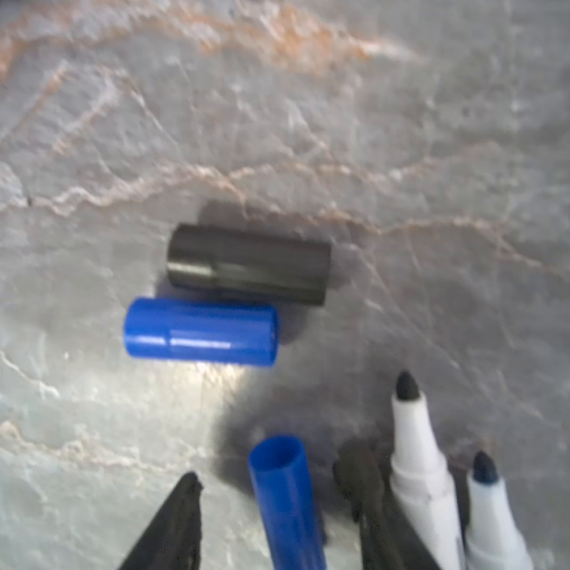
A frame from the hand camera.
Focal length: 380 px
Need the left-right offset of the black-tipped marker near (419, 466) wrt the fingertips.
1: 3.1 centimeters left
2: 3.1 centimeters right
2
Report the horizontal and vertical correction that brings the gripper in line with the black cap near (249, 264).
1: 0.5 centimeters left and 5.4 centimeters down
2: 0.5 centimeters left and 5.4 centimeters up
2
depth of the black-tipped marker near (419, 466)
1: 4.7 centimeters
2: 8.2 centimeters
2
What translation, sideways and vertical only, points the jaws at the blue cap near (201, 332)?
1: 1.6 centimeters left and 4.0 centimeters up
2: 1.6 centimeters left and 4.0 centimeters down
1
How far must you still advance to be level with the black cap near (249, 264)?
1.0 centimeters
Tell the distance of the fingers tips to the blue-tipped marker near (494, 537).
1: 2.2 centimeters
2: 4.9 centimeters
2
Tell me the distance from the viewpoint to the blue cap near (201, 332).
1: 8.4 centimeters
2: 2.8 centimeters
3: 4.0 centimeters
4: 5.8 centimeters
1
